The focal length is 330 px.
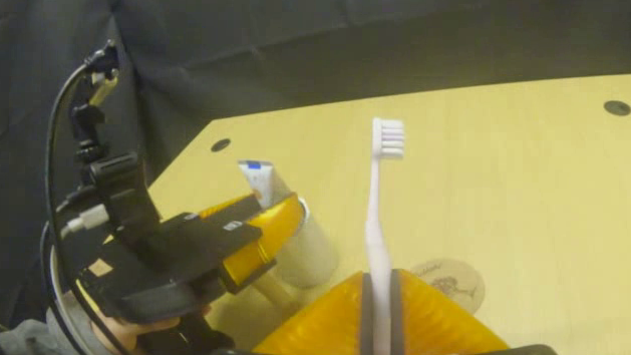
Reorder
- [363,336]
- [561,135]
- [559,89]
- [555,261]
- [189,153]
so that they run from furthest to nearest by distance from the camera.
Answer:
[189,153]
[559,89]
[561,135]
[555,261]
[363,336]

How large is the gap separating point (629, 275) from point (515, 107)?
38.3cm

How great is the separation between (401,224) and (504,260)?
123 millimetres

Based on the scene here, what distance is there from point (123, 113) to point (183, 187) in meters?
0.505

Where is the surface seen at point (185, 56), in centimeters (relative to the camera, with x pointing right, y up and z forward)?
(-41.8, 39.7, 86.8)

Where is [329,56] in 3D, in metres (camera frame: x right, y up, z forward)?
(0.025, 0.318, 0.704)

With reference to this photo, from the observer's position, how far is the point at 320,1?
0.615 meters

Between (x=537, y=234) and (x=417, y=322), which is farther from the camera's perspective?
(x=537, y=234)

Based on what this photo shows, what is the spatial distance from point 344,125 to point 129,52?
898mm

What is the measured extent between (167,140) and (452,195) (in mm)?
1006

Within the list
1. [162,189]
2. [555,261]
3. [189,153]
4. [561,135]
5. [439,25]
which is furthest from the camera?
[189,153]

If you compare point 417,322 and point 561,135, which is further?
point 561,135

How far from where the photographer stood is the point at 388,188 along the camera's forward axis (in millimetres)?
408

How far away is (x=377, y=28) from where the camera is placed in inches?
23.79

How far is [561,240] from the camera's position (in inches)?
9.77

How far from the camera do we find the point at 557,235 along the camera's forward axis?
0.255m

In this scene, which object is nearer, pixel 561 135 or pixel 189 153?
pixel 561 135

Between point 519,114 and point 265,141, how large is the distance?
19.41 inches

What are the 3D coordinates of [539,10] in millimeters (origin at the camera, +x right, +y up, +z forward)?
(399, 345, 408)

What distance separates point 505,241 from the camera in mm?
280

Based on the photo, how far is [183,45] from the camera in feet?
2.771

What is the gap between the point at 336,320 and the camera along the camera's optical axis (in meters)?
0.106

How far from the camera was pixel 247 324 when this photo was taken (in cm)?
30.8
